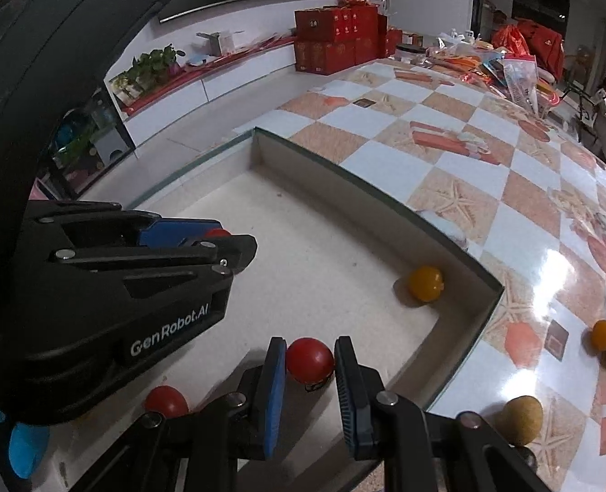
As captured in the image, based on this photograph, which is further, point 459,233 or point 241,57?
point 241,57

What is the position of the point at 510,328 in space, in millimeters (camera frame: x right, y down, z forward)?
(125, 46, 128)

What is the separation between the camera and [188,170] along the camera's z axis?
19.3 centimetres

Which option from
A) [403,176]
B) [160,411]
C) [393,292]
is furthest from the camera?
[403,176]

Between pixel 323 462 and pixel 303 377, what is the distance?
44mm

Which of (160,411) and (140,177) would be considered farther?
(140,177)

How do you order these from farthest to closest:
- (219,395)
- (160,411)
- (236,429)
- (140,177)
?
(140,177), (219,395), (160,411), (236,429)

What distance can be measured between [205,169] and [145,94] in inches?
66.58

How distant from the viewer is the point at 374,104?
0.301 metres

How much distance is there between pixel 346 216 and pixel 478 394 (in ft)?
0.442

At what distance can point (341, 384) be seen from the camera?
0.089 metres

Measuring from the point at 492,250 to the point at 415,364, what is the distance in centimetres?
10.4

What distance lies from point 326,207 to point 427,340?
0.109 meters

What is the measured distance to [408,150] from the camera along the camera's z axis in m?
0.236

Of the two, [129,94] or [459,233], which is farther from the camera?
[129,94]

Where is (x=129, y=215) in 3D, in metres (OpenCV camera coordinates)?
(-0.091, -0.018, 0.126)

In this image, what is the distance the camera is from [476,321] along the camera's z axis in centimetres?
11.7

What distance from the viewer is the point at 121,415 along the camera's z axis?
0.112 metres

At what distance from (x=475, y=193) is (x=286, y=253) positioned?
0.162 meters

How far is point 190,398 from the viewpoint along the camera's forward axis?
11.9cm

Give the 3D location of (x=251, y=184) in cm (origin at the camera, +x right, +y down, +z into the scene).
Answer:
(-4.1, -5.0, 21.7)

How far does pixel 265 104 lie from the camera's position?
158.6 centimetres

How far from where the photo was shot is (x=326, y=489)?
7.9 cm
